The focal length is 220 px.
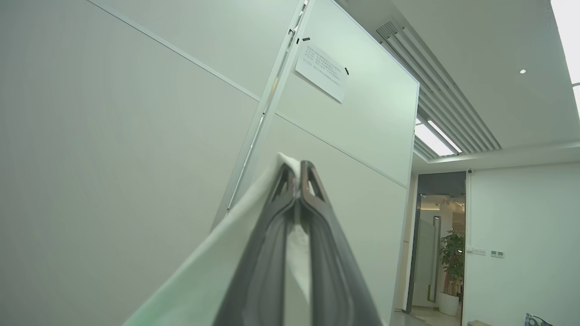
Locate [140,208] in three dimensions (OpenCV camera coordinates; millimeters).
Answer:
(-377, 127, 555)

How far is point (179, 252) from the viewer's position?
1.960 feet

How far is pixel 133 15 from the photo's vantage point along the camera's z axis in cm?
53.9

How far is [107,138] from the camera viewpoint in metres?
0.522

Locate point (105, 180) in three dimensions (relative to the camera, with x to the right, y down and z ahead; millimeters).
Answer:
(-439, 54, 517)

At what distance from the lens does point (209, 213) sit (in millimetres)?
650

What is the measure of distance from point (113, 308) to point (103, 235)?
17.5cm

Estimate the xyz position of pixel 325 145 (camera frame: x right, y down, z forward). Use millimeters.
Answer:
(137, -47, 863)

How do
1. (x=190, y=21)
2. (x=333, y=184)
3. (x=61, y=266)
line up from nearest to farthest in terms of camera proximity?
(x=61, y=266), (x=190, y=21), (x=333, y=184)

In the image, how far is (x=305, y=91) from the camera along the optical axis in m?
0.842

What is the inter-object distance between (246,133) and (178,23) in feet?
1.188

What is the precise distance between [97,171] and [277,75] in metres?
0.600

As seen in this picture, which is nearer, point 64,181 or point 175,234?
point 64,181

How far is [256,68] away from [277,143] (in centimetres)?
26.4

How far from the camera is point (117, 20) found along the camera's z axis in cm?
52.8

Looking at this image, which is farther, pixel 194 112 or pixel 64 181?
pixel 194 112

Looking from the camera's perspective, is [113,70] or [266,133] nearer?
[113,70]

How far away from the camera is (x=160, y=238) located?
0.574 m

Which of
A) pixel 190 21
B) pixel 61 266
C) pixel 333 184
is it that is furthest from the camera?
pixel 333 184

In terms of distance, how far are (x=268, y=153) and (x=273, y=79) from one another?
0.263 metres

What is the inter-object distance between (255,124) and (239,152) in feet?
0.354

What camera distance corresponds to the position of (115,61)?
0.526 m

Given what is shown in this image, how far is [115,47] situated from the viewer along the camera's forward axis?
1.726 ft
